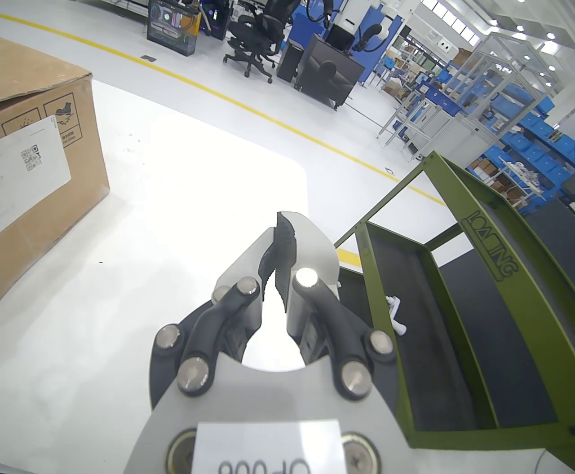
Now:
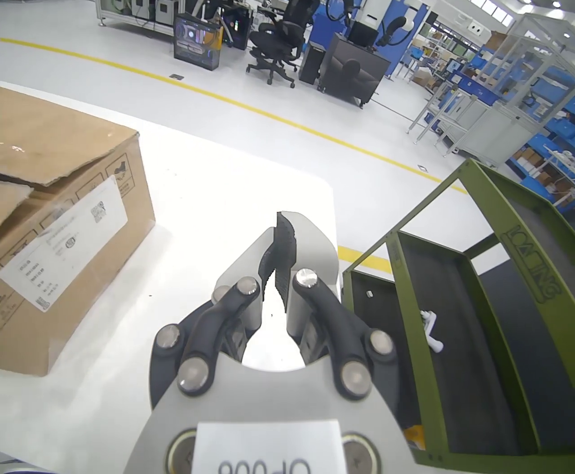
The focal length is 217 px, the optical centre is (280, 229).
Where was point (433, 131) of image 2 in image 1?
[400, 138]
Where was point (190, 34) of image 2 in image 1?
[166, 16]
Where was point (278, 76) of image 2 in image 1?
[256, 70]
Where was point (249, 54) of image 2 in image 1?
[227, 44]
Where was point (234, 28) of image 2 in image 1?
[213, 16]
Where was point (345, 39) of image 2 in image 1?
[323, 40]
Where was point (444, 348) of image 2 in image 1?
[407, 331]
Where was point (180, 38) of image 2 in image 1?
[155, 19]
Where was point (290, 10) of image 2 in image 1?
[271, 5]
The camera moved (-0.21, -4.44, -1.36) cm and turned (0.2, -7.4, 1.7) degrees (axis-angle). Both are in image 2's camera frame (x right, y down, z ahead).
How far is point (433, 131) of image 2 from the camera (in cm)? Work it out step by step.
In image 1: (400, 138)
Lens distortion: too large to triangulate
Depth by eye ≈ 334.5 cm
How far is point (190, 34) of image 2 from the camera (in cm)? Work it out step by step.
In image 1: (166, 16)
Lens distortion: too large to triangulate
Depth by eye ≈ 214.1 cm
